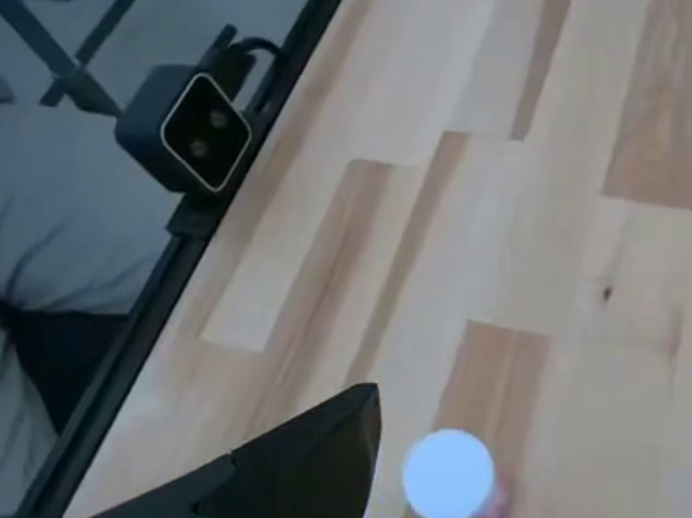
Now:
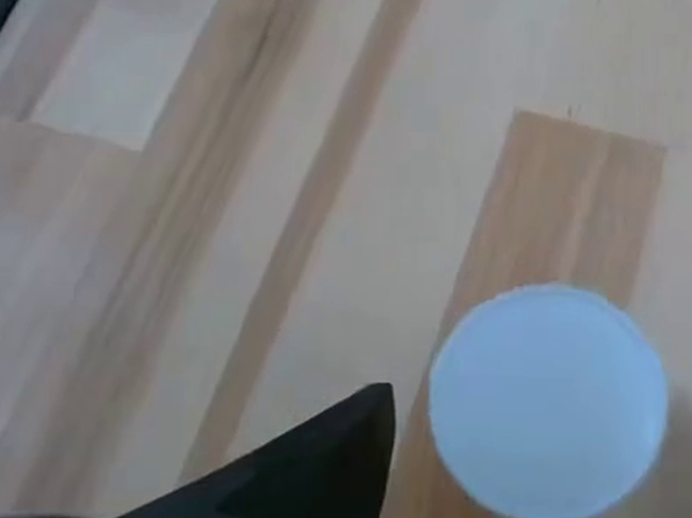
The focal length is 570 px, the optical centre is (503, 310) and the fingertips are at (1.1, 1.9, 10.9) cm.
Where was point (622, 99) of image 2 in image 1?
[525, 311]
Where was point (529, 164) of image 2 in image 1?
[474, 352]
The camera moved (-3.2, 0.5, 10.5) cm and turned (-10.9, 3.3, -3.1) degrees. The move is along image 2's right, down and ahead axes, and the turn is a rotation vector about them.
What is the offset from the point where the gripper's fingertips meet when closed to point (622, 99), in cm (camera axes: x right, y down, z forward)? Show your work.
Same point in image 1: (525, 311)
Lens distortion: small
Without the rotation = (525, 311) rotated by (10.9, -3.3, 3.1) degrees = (495, 202)
Parallax in x = 495 - 622 = -127 px
Pixels from centre = 495 - 503 = -8 px
Depth = (focal length × move right - pixels from centre × move ahead) / parallax = (570 × (-3.2) - (-8) × 10.5) / (-127) = (-1824 - (-84)) / (-127) = -1740 / (-127) = 13.7 cm
Right of the camera = (x - centre x) × depth / focal length = (622 - 503) × 13.7 / 570 = 2.9 cm
Down from the camera = (y - centre y) × depth / focal length = (99 - 310) × 13.7 / 570 = -5.1 cm
From the fingertips = (right, down, depth) - fingertips = (2.9, -5.1, 13.7) - (1.1, 1.9, 10.9) = (1.8, -7.0, 2.8) cm
Between the fingers? no
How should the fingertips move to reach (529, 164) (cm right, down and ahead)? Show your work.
Same point in image 1: (474, 352)
Lens distortion: small
Without the rotation = (474, 352) rotated by (10.9, -3.3, 3.1) degrees = (441, 241)
Parallax in x = 441 - 529 = -88 px
Pixels from centre = 441 - 503 = -62 px
Depth = (focal length × move right - pixels from centre × move ahead) / parallax = (570 × (-3.2) - (-62) × 10.5) / (-88) = (-1824 - (-651)) / (-88) = -1173 / (-88) = 13.3 cm
Right of the camera = (x - centre x) × depth / focal length = (529 - 503) × 13.3 / 570 = 0.6 cm
Down from the camera = (y - centre y) × depth / focal length = (164 - 310) × 13.3 / 570 = -3.4 cm
From the fingertips = (right, down, depth) - fingertips = (0.6, -3.4, 13.3) - (1.1, 1.9, 10.9) = (-0.5, -5.3, 2.4) cm
Between the fingers? no
